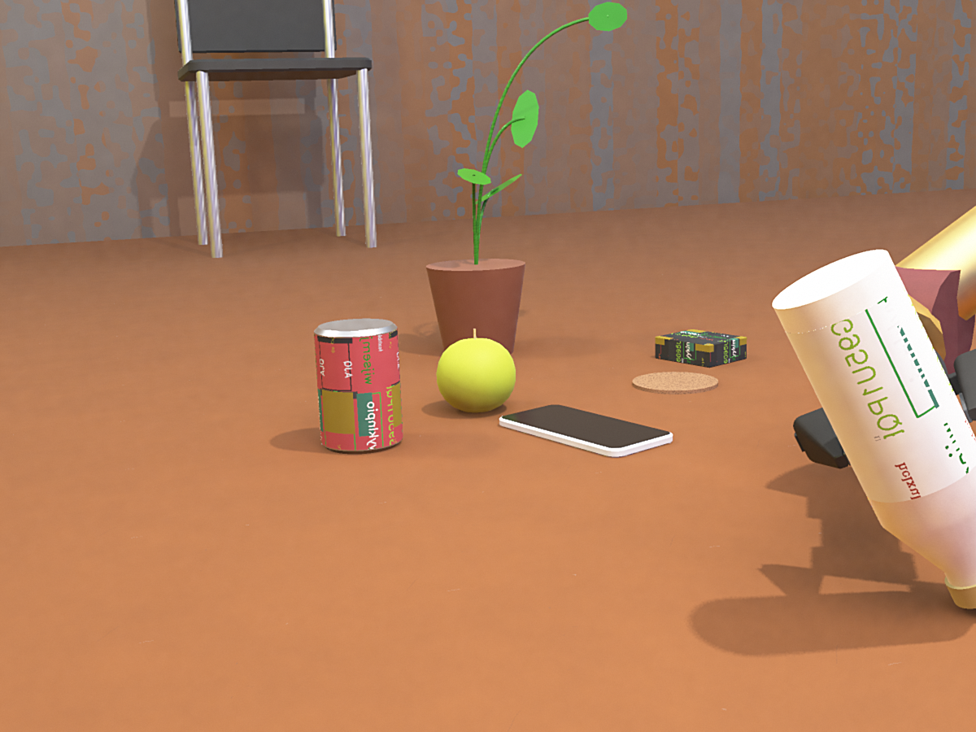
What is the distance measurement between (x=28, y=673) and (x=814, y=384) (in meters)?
0.449

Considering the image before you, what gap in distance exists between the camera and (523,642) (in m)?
0.614

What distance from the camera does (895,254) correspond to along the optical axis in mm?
2295

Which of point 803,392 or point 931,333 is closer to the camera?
point 931,333

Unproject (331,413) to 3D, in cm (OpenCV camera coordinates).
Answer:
(-13.7, 4.2, 98.2)

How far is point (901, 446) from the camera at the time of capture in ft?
1.915

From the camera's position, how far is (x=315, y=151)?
342.9 centimetres

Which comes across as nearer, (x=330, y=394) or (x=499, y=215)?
(x=330, y=394)

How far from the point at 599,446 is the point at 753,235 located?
1942 mm

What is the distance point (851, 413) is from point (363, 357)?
481mm

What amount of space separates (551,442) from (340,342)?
0.208m

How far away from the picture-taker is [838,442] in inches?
25.27

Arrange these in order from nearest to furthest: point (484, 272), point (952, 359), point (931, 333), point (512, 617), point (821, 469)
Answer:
point (512, 617) → point (931, 333) → point (952, 359) → point (821, 469) → point (484, 272)

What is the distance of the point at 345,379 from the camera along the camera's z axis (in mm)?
969

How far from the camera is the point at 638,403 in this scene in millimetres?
1135

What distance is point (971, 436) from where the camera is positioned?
596 mm

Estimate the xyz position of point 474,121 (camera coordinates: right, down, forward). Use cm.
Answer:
(-4.3, -78.0, 357.4)
